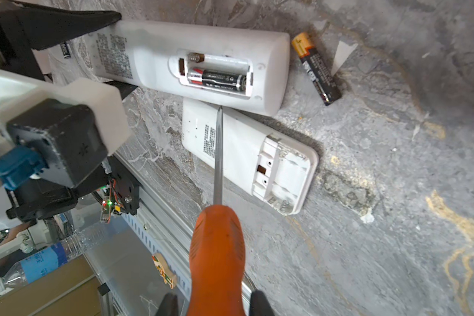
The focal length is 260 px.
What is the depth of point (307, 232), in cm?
19.9
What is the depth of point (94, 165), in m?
0.129
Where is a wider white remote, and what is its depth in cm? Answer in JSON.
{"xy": [252, 157], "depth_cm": 19.3}
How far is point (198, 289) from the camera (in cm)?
7.9
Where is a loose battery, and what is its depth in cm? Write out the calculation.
Position in the image: (317, 67)
Opposite edges: (297, 35), (335, 101)
Apparent size = √((335 - 297)² + (101 - 35)²) = 76 px
True size ≈ 4.3 cm
Depth = focal length × true size / apparent size = 260 × 4.3 / 76 = 14.7 cm
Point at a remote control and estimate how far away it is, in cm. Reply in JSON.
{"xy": [152, 58], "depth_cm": 19.6}
